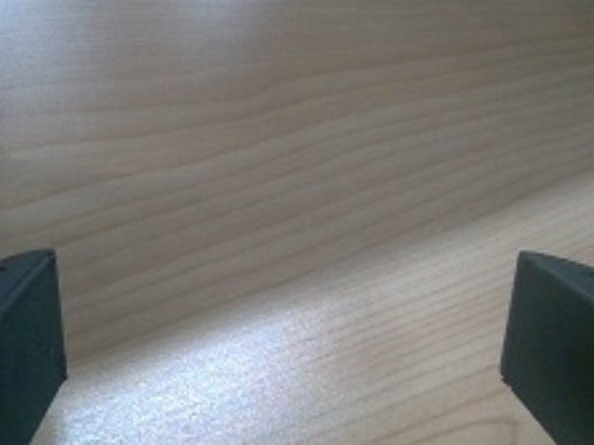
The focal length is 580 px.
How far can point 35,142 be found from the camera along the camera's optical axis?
0.482ft

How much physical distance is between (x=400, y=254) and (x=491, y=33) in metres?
0.171

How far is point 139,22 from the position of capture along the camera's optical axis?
20.0cm

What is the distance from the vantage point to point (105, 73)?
0.175m

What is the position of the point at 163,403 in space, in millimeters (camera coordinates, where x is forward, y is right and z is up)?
(113, -27, -37)

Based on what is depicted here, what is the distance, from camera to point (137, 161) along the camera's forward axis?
155 millimetres

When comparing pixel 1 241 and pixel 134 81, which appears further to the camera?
pixel 134 81

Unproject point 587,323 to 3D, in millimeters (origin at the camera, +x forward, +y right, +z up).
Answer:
(80, 38, -13)

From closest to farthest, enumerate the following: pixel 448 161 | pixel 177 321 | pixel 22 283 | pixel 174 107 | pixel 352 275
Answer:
pixel 22 283 → pixel 177 321 → pixel 352 275 → pixel 174 107 → pixel 448 161

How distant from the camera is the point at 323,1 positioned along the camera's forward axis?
255 millimetres

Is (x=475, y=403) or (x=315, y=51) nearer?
(x=475, y=403)

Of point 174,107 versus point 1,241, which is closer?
point 1,241

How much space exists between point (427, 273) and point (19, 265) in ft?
0.373

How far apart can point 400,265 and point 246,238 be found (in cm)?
4.4

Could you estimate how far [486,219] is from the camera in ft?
0.625

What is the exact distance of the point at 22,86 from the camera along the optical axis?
0.159 meters

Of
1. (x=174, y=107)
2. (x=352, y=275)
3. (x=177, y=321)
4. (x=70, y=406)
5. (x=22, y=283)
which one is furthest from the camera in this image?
(x=174, y=107)

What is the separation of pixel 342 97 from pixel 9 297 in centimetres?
15.7

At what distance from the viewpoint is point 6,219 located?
0.128 m

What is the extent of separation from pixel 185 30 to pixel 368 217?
0.096 meters

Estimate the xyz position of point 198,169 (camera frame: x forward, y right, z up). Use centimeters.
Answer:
(16.1, -2.8, 1.5)

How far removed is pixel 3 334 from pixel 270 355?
6.9cm

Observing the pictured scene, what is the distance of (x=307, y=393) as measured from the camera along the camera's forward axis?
12.7cm
